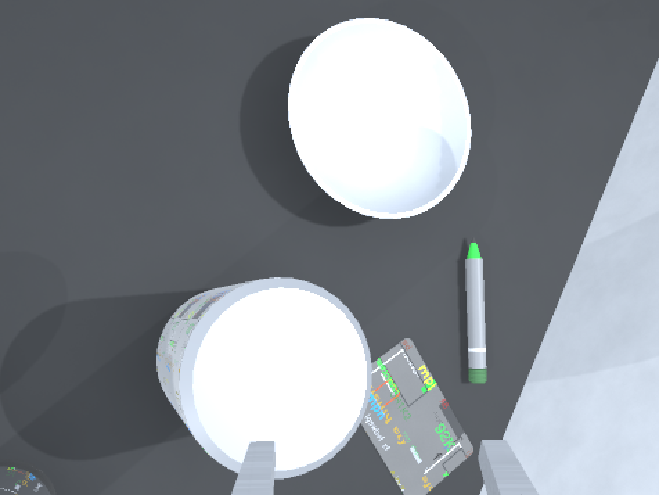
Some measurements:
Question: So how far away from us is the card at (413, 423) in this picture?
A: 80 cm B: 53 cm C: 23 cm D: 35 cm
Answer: D

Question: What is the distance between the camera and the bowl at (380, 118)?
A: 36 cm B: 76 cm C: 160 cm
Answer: A

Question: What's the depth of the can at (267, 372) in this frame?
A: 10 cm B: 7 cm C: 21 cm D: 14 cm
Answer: C

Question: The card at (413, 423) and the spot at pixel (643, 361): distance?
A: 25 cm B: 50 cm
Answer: B

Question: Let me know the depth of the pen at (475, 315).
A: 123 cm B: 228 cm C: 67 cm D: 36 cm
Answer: D

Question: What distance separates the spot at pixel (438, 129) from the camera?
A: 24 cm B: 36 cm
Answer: B

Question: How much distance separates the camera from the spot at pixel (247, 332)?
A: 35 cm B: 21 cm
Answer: B

